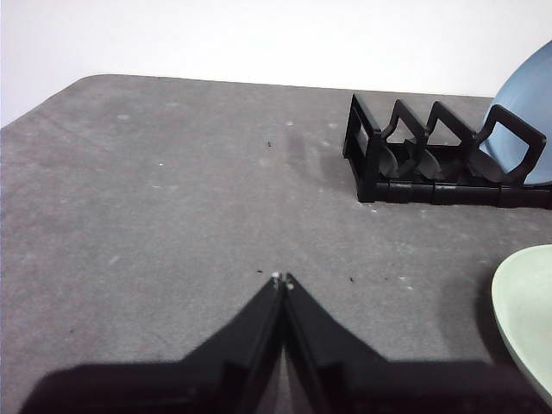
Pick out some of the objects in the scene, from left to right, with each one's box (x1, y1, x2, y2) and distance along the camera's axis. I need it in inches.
1. black dish rack: [343, 95, 552, 210], 16.0 in
2. light blue plate: [480, 41, 552, 185], 18.9 in
3. pale green bowl: [492, 245, 552, 406], 11.8 in

